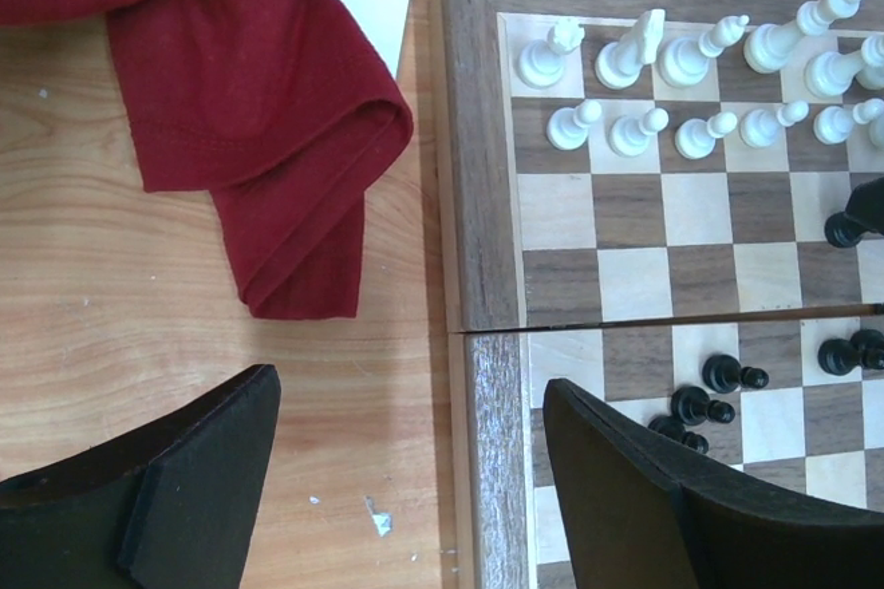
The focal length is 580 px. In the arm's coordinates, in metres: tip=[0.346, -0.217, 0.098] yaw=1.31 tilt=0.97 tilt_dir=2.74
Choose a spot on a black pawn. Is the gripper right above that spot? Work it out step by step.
Black pawn: pixel (722, 372)
Where the gripper would land: (369, 377)
Error right in the image ≈ 0.135 m
Error up in the image ≈ 0.004 m
Image right, in the arm's axes = (cos(yaw), sin(yaw)) = (cos(1.31), sin(1.31)) = (0.258, 0.966)
Image up, in the arm's axes = (-sin(yaw), cos(yaw)) = (-0.966, 0.258)
Move = error right × image right + error up × image up = 0.135 × (0.258, 0.966) + 0.004 × (-0.966, 0.258) = (0.031, 0.131) m
Goal = tip + move = (0.346, -0.217) + (0.031, 0.131) = (0.377, -0.086) m
Distance to move = √(0.031² + 0.131²) = 0.135 m
Lined up (within 0.02 m)? 0.135 ≥ 0.02, so no
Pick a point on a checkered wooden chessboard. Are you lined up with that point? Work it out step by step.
Checkered wooden chessboard: pixel (663, 236)
Where the gripper would land: (369, 377)
Error right in the image ≈ 0.112 m
Error up in the image ≈ 0.058 m
Image right, in the arm's axes = (cos(yaw), sin(yaw)) = (cos(1.31), sin(1.31)) = (0.258, 0.966)
Image up, in the arm's axes = (-sin(yaw), cos(yaw)) = (-0.966, 0.258)
Move = error right × image right + error up × image up = 0.112 × (0.258, 0.966) + 0.058 × (-0.966, 0.258) = (-0.027, 0.123) m
Goal = tip + move = (0.346, -0.217) + (-0.027, 0.123) = (0.319, -0.094) m
Distance to move = √((-0.027)² + 0.123²) = 0.126 m
Lined up (within 0.02 m)? 0.126 ≥ 0.02, so no
